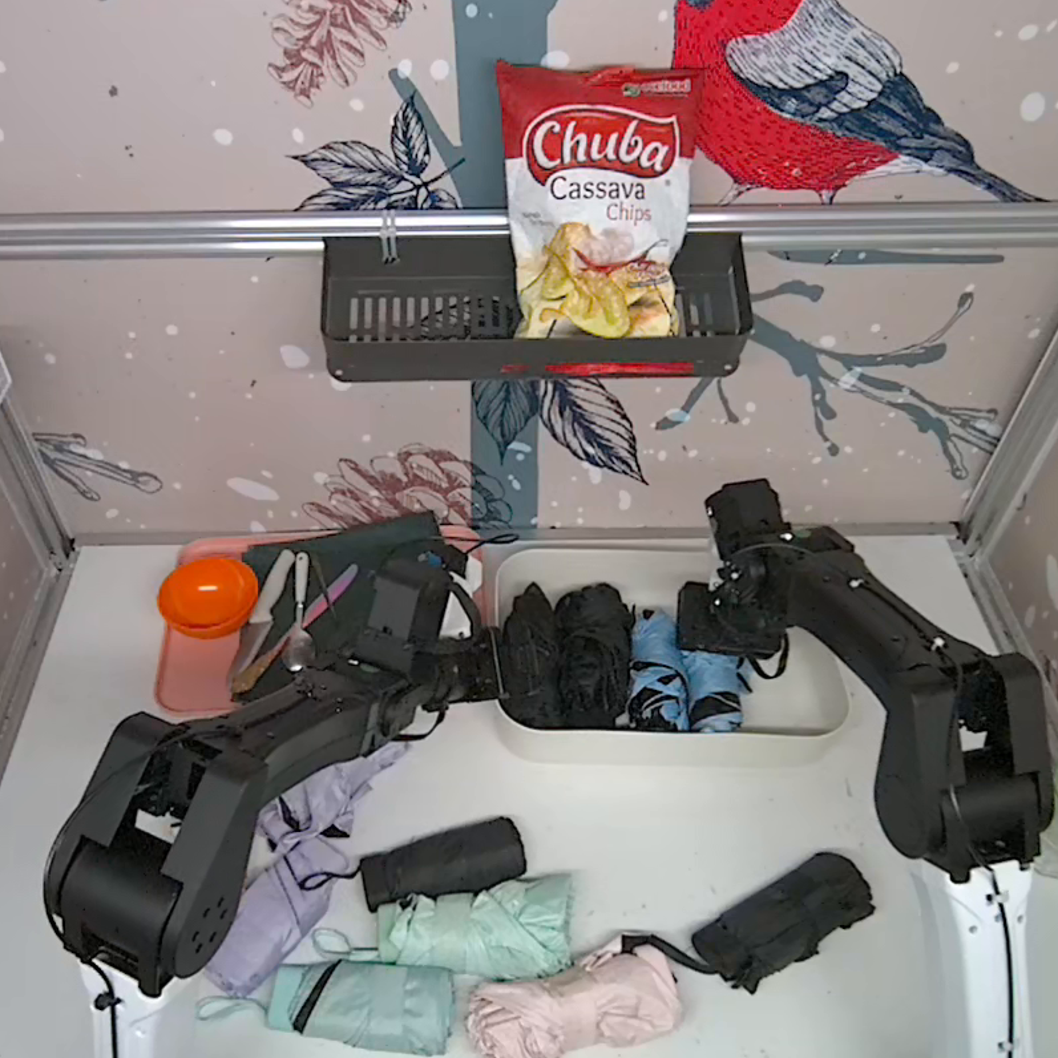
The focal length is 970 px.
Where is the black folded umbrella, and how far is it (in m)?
(529, 650), 0.875 m
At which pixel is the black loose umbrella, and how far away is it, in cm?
(600, 654), 100.1 cm
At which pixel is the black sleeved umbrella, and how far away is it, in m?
(779, 927), 0.861 m
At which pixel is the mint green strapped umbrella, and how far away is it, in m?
(371, 1004), 0.828 m
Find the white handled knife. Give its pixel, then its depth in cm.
(263, 612), 114.0 cm
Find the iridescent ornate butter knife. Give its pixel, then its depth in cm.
(324, 604), 115.1 cm
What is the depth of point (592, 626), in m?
1.057
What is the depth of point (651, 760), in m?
1.010
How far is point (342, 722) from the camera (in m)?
0.683
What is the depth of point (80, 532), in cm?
127.1
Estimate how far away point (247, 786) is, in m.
0.531
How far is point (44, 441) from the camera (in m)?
1.173
